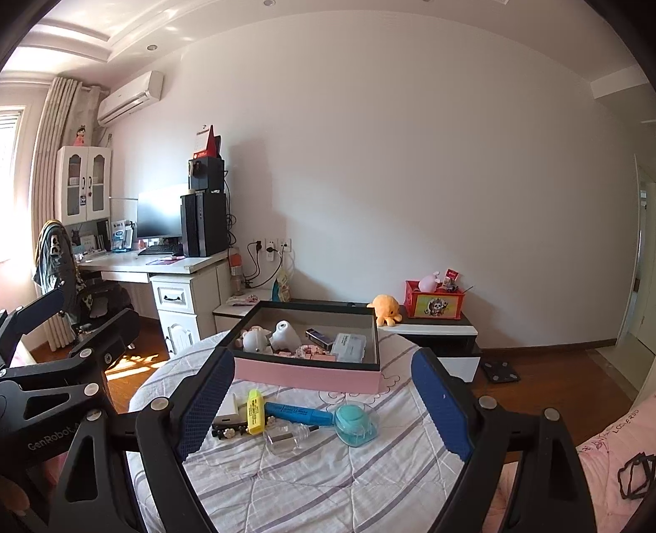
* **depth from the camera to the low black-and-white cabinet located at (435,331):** 1.24 meters.
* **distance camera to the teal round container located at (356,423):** 0.29 meters.
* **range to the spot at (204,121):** 1.53 meters.
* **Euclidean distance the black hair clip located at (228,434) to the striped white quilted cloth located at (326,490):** 0.15 meters.
